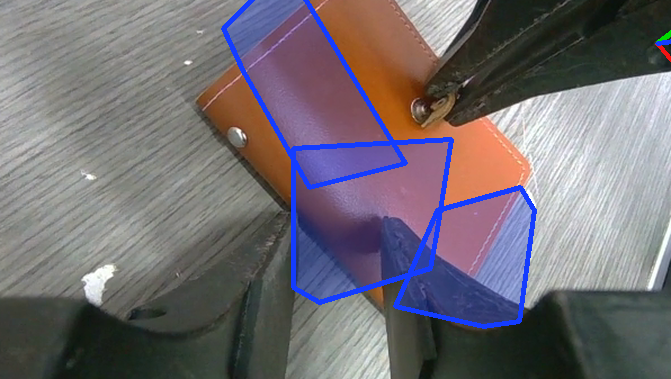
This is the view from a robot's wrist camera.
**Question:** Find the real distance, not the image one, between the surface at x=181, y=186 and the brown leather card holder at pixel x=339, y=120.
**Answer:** 5.0 cm

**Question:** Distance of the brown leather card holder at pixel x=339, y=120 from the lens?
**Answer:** 15.0 cm

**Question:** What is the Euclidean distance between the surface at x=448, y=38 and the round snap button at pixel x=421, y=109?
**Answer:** 7.4 cm

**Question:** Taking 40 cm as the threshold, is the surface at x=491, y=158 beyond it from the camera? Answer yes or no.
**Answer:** No

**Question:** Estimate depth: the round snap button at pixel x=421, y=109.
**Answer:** 16.1 cm

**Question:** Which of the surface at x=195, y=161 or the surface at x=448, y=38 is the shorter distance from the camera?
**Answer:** The surface at x=195, y=161

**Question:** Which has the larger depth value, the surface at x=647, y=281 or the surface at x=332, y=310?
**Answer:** The surface at x=647, y=281

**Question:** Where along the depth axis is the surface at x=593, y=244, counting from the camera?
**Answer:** 25.0 cm

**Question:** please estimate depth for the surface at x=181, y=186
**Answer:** 13.9 cm

